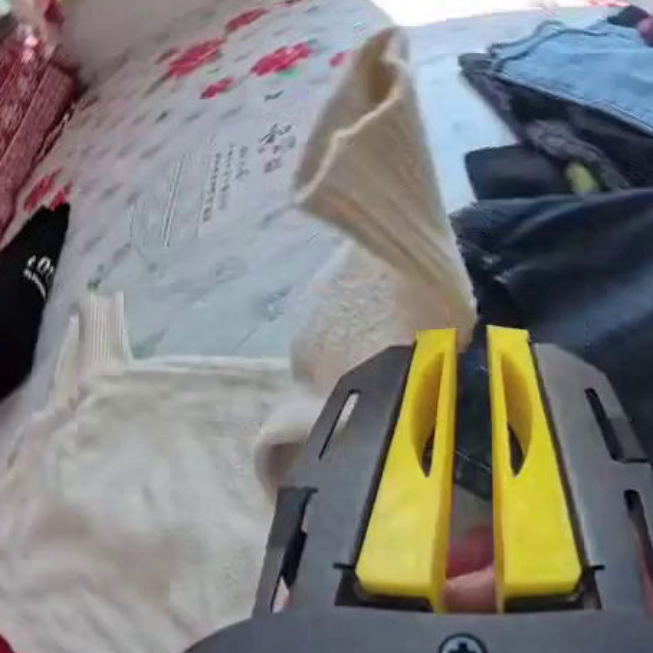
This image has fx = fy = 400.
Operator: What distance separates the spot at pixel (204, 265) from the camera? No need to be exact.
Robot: 61 centimetres.
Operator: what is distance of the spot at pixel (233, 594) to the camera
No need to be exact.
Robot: 37 centimetres.
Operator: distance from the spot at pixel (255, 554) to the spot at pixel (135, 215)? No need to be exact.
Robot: 67 centimetres.
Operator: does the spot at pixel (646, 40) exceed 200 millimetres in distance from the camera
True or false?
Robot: True.
